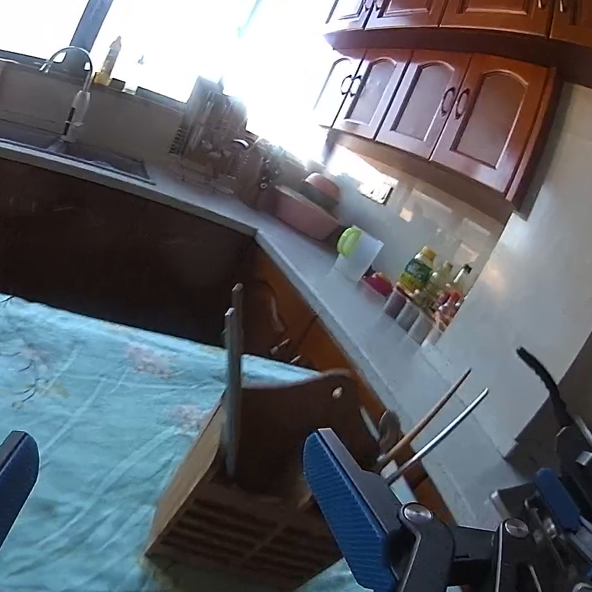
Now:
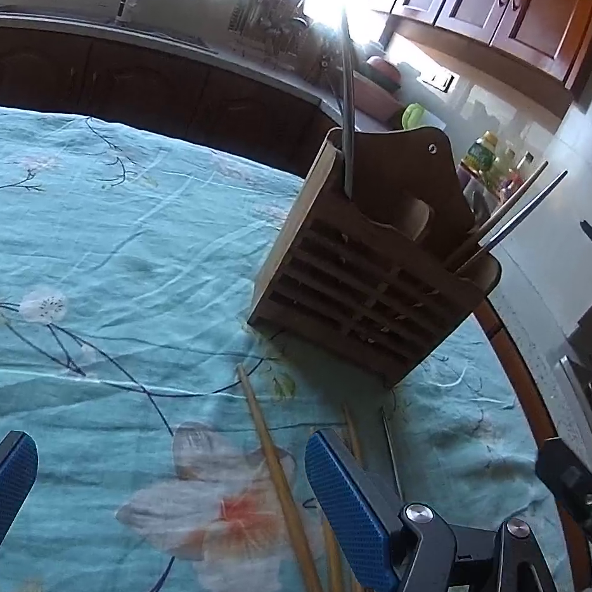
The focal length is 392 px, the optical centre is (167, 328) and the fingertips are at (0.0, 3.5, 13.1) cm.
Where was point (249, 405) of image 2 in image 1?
out of view
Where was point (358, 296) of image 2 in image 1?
[246, 544]
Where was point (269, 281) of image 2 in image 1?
[164, 526]
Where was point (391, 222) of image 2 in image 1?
[275, 493]
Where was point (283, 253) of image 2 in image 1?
[176, 507]
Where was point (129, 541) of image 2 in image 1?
out of view
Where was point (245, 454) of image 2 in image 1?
out of view
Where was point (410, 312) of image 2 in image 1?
[299, 550]
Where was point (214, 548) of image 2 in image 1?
out of view
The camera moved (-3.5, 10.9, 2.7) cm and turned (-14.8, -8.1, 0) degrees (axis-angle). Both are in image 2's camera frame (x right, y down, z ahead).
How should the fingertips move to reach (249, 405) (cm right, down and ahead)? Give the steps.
Same point in image 1: out of view, so can't triangulate
Depth by eye ≈ 22.9 cm
Right of the camera ≈ 5.0 cm
Down from the camera ≈ 4.7 cm
Offset = (right, down, depth) - fingertips = (5.0, 4.7, 22.9) - (0.0, 3.5, 13.1) = (5.0, 1.2, 9.8) cm
Between the fingers? no
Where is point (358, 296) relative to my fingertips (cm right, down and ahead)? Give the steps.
Same point in image 1: (246, 544)
Lens distortion: too large to triangulate
Depth by eye ≈ 23.9 cm
Right of the camera ≈ 12.8 cm
Down from the camera ≈ -2.1 cm
Offset = (right, down, depth) - fingertips = (12.8, -2.1, 23.9) - (0.0, 3.5, 13.1) = (12.8, -5.6, 10.8) cm
Between the fingers? no
